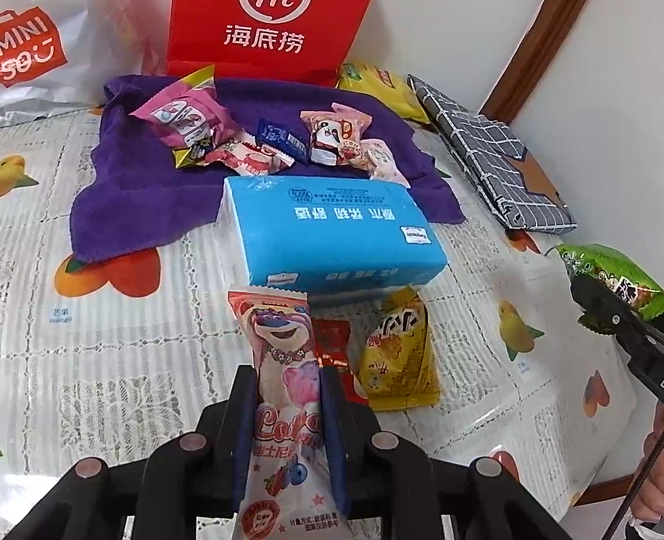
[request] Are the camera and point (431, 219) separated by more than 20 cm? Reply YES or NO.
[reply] YES
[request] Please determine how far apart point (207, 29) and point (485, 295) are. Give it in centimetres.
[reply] roughly 42.9 cm
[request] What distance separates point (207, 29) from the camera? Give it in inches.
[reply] roughly 12.2 in
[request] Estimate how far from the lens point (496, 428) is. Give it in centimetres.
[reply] roughly 24.6 cm
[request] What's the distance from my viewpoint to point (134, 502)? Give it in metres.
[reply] roughly 0.052 m
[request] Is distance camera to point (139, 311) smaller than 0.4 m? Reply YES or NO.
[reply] YES
